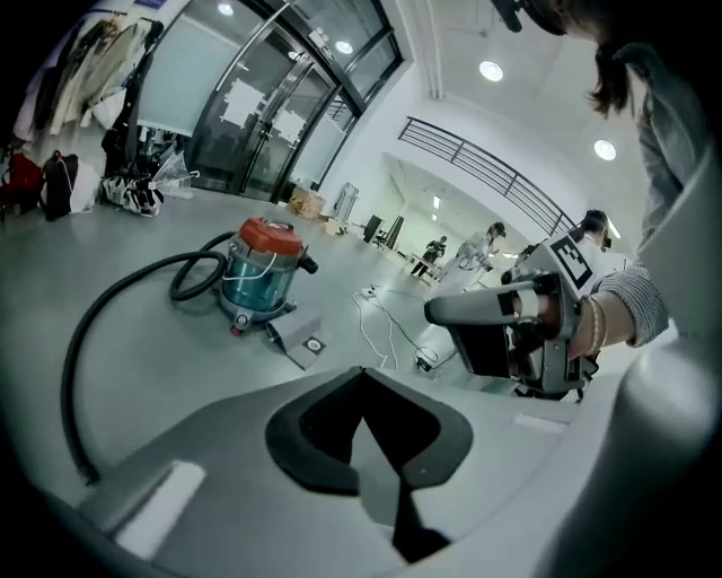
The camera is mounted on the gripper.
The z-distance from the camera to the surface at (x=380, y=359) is 38.7 in.
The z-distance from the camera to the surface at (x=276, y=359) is 25.3 in.
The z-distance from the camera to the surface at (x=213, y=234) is 42.6 in.
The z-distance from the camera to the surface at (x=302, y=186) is 114.8 in.
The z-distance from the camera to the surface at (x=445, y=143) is 133.1 in.
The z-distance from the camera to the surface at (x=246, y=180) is 83.6 in.
